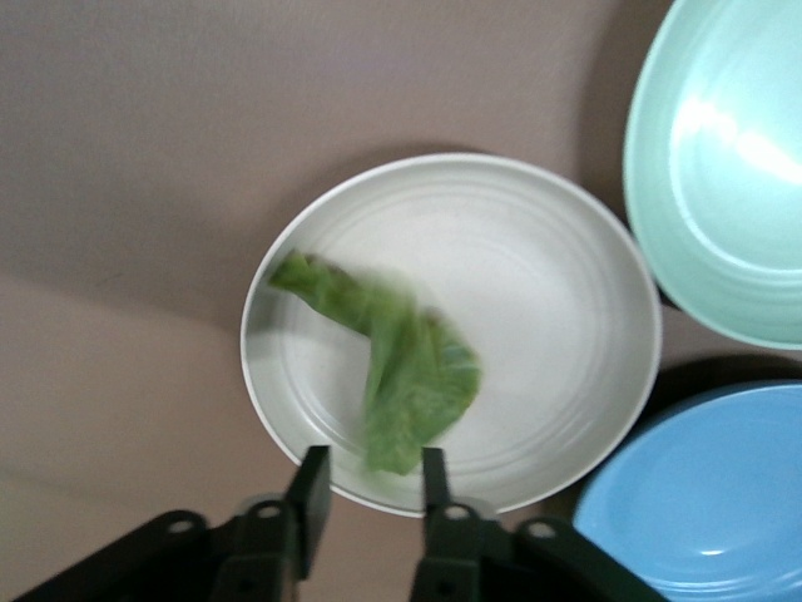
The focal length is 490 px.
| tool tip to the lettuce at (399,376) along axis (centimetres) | 7 |
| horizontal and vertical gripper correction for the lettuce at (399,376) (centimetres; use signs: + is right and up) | (1, 2) |
